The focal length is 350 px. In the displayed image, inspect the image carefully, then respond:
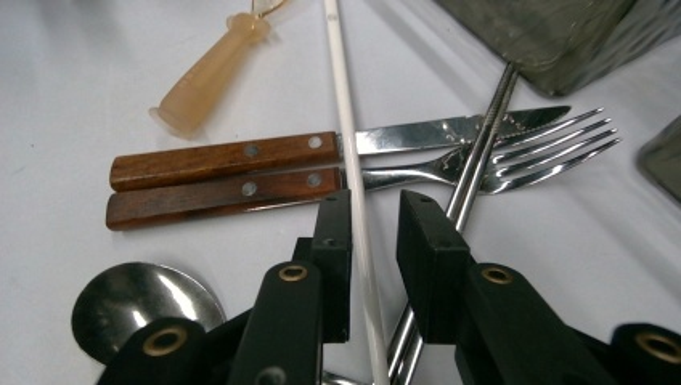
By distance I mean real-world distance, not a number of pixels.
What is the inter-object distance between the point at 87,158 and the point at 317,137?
0.379 feet

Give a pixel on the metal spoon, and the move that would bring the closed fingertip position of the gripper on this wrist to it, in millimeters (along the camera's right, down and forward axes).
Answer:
[145, 308], offset (-76, 32, 8)

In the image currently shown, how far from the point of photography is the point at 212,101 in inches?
6.67

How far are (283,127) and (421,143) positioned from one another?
0.07 m

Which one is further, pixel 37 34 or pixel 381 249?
pixel 37 34

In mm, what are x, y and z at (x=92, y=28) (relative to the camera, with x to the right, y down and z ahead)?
(-154, -104, 216)

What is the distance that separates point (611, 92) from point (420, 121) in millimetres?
89

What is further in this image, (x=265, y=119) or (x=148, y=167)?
(x=265, y=119)

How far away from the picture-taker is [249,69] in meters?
0.18

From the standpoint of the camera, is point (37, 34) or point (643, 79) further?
point (37, 34)

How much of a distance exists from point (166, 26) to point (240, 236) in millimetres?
151

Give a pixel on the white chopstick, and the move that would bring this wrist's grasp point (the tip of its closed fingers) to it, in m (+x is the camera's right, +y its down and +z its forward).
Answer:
(346,151), offset (-0.006, -0.026, 0.036)

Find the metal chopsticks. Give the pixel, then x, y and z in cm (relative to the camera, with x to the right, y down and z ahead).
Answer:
(481, 137), at (6.1, -2.4, 14.9)

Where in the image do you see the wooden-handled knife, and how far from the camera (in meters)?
[224, 159], 0.146 meters

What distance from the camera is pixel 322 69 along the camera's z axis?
180 millimetres

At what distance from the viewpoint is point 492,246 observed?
5.17 inches

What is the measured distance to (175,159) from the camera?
0.15 m

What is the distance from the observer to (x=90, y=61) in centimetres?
20.2

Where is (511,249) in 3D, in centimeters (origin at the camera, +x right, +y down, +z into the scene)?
(6.5, 2.1, 13.0)

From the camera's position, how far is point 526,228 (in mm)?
133

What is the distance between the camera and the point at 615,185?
0.14 m
